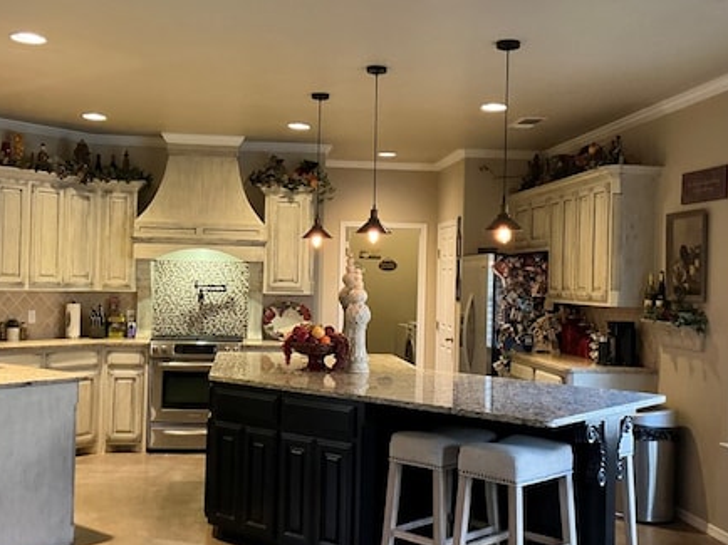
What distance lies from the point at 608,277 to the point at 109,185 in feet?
13.8

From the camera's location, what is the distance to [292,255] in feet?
24.5

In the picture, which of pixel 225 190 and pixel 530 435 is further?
pixel 225 190

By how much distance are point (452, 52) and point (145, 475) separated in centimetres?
381

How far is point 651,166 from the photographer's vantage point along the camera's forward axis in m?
5.76

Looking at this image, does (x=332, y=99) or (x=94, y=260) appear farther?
(x=94, y=260)

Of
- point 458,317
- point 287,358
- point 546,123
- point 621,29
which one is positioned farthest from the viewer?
point 458,317

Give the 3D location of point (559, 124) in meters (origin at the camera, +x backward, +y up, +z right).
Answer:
(-6.50, 1.15, 1.52)

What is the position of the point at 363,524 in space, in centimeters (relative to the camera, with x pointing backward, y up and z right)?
(-406, -123, -1)

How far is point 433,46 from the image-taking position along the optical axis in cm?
438

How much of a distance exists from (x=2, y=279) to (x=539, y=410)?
15.4ft

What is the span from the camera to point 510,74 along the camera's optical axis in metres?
4.97

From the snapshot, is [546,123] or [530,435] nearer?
[530,435]

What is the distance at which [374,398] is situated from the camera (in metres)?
3.95

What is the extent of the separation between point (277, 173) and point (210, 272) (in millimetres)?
1103

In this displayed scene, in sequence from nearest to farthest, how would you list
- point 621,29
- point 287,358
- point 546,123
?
point 621,29, point 287,358, point 546,123

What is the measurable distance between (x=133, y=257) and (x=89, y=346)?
2.83 feet

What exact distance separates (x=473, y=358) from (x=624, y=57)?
3.36 meters

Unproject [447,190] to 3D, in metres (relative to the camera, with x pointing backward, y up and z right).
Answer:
(-8.41, 0.83, 0.84)

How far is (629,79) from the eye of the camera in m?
5.08

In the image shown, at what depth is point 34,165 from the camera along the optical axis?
6.70 meters

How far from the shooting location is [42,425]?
4.38 m

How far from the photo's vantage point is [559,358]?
6560 millimetres
